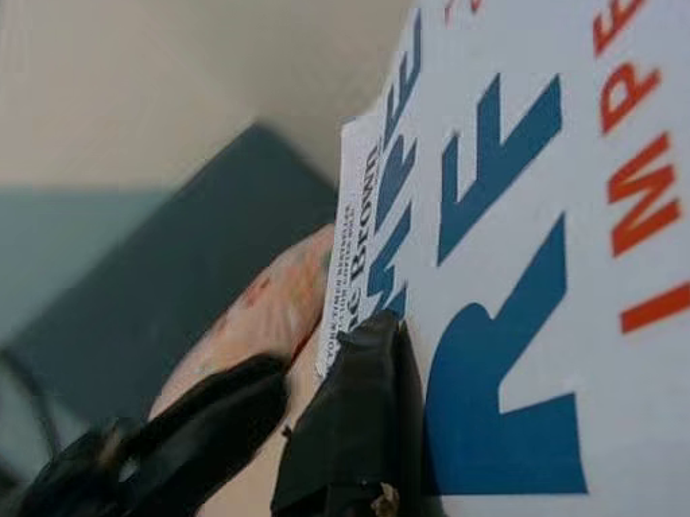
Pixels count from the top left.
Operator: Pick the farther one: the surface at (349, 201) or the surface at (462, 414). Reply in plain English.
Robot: The surface at (349, 201) lies farther out.
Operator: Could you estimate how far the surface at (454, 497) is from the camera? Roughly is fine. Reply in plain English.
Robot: The surface at (454, 497) sits about 3 inches away.
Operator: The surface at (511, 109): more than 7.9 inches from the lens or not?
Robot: Nope.
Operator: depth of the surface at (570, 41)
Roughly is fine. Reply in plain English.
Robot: The camera is 3 inches from the surface at (570, 41).
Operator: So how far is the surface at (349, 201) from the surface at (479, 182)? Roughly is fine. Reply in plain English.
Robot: I get 4 inches.
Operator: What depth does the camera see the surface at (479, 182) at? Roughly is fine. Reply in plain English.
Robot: It's about 4 inches away.
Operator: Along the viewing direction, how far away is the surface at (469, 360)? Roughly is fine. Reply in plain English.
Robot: Estimated at 3 inches.
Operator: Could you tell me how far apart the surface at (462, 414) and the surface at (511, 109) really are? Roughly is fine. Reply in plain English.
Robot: About 2 inches.
